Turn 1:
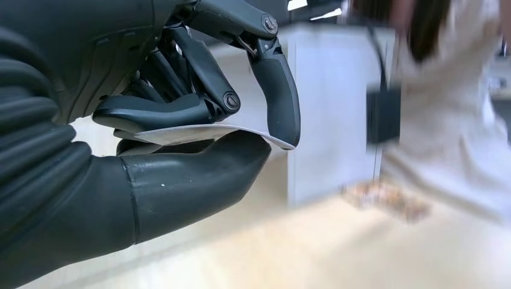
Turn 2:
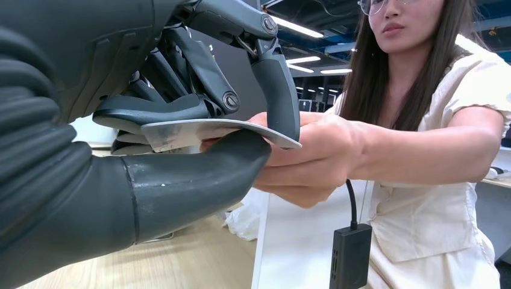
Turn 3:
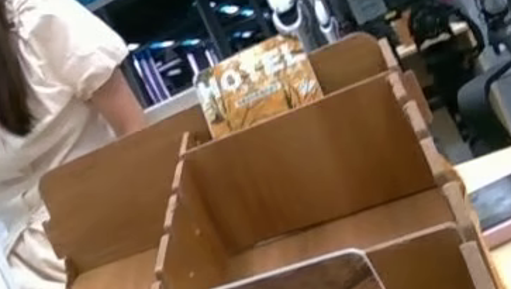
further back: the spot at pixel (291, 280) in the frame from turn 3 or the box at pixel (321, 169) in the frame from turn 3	the box at pixel (321, 169) in the frame from turn 3
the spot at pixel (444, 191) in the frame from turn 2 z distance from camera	501 mm
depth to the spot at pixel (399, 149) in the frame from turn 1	550 mm
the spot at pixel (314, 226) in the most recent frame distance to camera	258 mm
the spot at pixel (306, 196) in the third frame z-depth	255 mm
